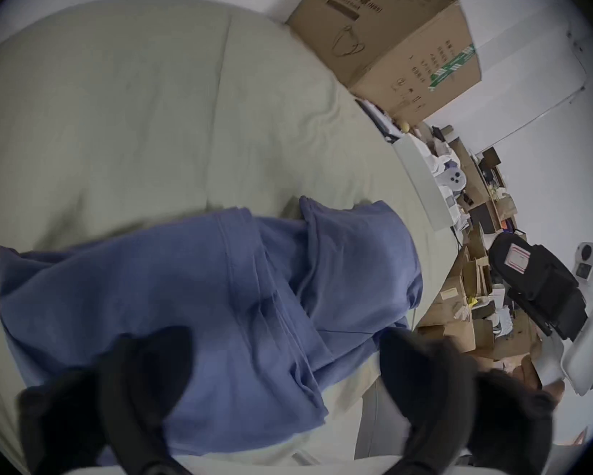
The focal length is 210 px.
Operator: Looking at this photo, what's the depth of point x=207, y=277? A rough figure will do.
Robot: Its depth is about 0.13 m.
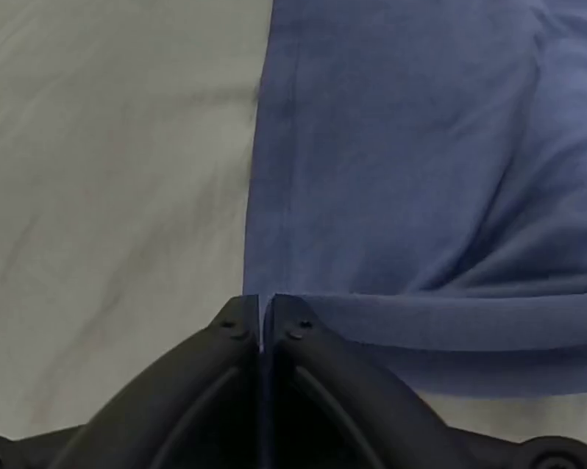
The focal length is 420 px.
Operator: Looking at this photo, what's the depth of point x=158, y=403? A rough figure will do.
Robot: Its depth is about 0.07 m.
